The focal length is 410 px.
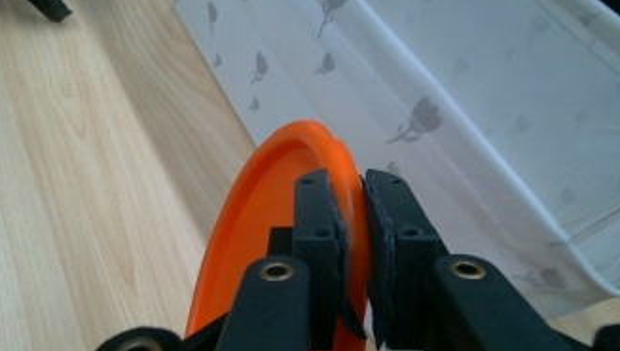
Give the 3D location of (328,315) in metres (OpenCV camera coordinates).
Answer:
(0.004, 0.027, 0.080)

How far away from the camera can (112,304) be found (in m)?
0.29

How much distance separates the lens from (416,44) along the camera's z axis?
1.777 ft

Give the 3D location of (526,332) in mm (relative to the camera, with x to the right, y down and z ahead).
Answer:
(30, 22, 56)

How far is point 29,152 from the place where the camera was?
337 millimetres

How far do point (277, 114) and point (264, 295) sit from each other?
0.939 feet

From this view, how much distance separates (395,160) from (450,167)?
0.124 ft

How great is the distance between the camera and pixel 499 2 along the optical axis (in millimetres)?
439

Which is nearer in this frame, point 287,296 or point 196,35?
point 287,296

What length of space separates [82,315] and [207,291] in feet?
0.42

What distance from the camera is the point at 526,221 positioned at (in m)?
0.19

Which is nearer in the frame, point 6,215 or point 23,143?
point 6,215

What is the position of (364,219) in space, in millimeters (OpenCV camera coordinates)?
(13, 11, 100)

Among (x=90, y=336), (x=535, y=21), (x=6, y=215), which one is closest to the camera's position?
(x=90, y=336)

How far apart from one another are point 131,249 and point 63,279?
48 millimetres

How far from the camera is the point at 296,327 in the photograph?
59mm

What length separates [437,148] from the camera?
0.21 meters

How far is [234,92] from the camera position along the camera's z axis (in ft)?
1.32

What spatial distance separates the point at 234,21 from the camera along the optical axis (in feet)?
1.17

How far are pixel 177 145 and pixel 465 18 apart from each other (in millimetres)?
354

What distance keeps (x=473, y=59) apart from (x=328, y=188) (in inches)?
17.53

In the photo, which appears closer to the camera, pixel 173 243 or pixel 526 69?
pixel 173 243

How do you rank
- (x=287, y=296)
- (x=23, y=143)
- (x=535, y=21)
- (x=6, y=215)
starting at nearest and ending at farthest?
(x=287, y=296) < (x=6, y=215) < (x=23, y=143) < (x=535, y=21)
